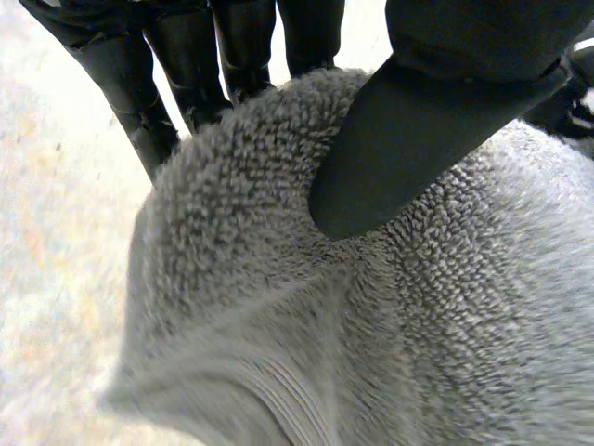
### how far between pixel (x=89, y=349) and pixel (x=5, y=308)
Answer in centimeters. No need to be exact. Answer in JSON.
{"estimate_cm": 15}

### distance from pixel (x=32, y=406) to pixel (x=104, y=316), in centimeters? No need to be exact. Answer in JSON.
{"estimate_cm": 16}

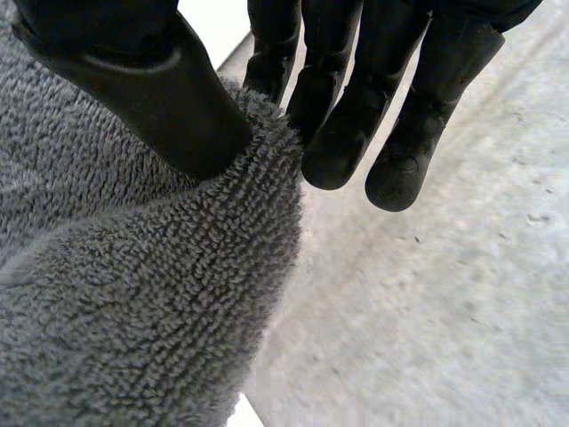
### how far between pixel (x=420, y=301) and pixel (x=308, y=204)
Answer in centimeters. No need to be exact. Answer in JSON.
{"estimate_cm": 27}

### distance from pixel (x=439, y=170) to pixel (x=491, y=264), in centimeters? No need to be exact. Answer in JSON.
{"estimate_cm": 18}

